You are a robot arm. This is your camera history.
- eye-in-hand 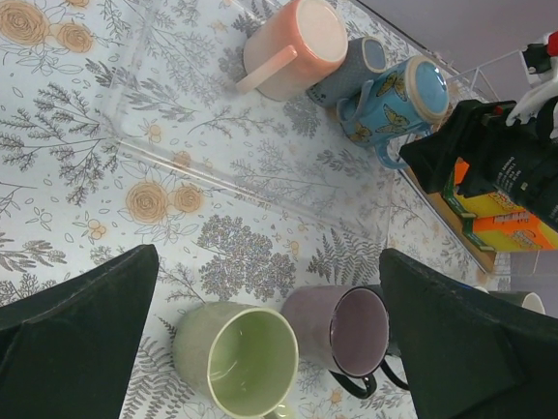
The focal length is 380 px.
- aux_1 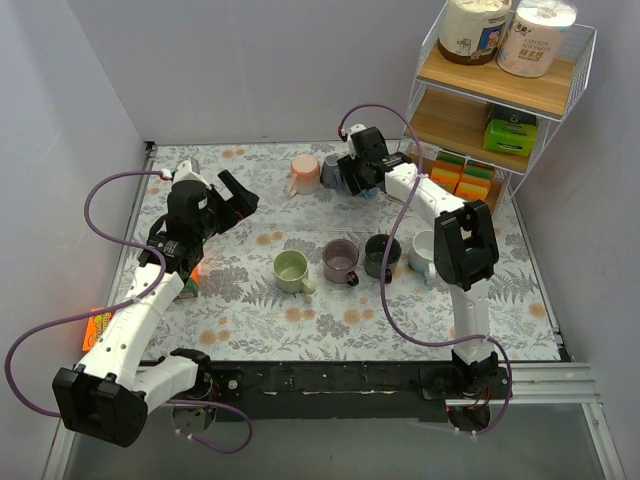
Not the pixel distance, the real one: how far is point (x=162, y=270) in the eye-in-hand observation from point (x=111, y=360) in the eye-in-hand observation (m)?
approx. 0.259m

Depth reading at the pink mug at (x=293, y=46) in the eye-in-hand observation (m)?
approx. 0.374m

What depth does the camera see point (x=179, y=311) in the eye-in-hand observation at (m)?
approx. 0.363m

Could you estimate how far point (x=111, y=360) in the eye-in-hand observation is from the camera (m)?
approx. 0.107m

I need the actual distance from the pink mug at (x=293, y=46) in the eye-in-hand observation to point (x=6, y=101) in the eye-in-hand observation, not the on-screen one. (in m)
approx. 0.257m

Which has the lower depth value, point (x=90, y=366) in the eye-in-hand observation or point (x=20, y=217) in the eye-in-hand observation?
point (x=90, y=366) in the eye-in-hand observation

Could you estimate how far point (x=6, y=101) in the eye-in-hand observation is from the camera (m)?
approx. 0.298m

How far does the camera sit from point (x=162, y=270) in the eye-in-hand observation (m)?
approx. 0.358m

